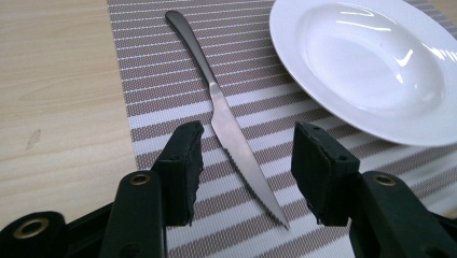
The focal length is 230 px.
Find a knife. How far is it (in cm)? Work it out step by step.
Location: (226, 122)
Endpoints: (212, 127), (234, 116)
Apparent size = sqrt((234 - 212)**2 + (127 - 116)**2) = 25 px
Physical size ~ 2.1 cm
Depth = focal length * physical size / apparent size = 230 * 2.1 / 25 = 19.3 cm
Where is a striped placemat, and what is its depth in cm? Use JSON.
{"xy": [162, 81], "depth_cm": 20.6}
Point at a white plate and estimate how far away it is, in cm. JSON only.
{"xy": [372, 65], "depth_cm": 25.2}
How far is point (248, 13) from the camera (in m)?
0.27
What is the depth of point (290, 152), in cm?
19.3
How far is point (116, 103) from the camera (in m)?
0.19
